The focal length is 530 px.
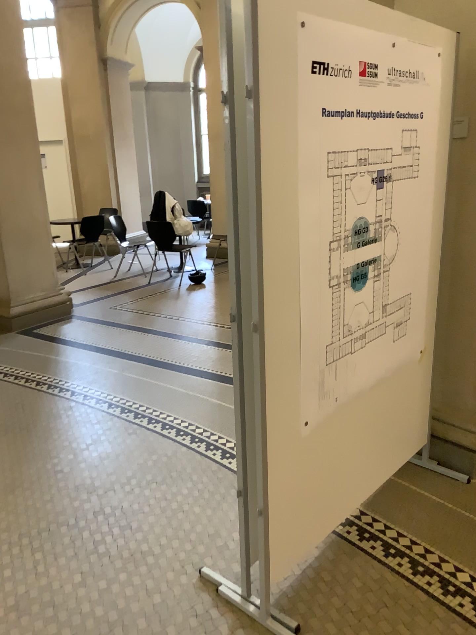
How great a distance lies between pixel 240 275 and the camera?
156 cm

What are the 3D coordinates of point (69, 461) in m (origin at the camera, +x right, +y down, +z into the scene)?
(-0.89, 0.77, 2.78)

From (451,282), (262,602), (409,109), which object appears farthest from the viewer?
(451,282)

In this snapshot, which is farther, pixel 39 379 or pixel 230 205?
pixel 39 379

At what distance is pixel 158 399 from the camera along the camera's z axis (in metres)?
3.48

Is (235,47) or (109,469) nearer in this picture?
(235,47)

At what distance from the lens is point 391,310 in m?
2.07

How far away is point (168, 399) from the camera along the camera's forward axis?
3477mm

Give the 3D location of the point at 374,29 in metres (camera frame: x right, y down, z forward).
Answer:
(0.42, -0.89, 1.65)

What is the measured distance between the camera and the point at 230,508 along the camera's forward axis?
2.35 m

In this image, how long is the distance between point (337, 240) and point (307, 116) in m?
0.40

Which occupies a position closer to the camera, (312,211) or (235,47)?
(235,47)

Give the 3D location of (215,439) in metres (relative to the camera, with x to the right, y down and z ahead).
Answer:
(-0.13, 0.69, 2.96)

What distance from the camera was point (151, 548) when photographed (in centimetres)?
214

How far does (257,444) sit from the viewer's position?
1.58m

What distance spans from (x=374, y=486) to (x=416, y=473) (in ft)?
1.39

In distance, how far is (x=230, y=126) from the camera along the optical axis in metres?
1.42

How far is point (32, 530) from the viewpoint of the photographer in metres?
2.28

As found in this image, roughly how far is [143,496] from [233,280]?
138 centimetres

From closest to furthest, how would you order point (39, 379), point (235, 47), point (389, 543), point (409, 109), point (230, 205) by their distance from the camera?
point (235, 47)
point (230, 205)
point (409, 109)
point (389, 543)
point (39, 379)

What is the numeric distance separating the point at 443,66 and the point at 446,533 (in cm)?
186

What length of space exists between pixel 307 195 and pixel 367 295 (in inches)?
20.6

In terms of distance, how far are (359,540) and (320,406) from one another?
0.72 metres
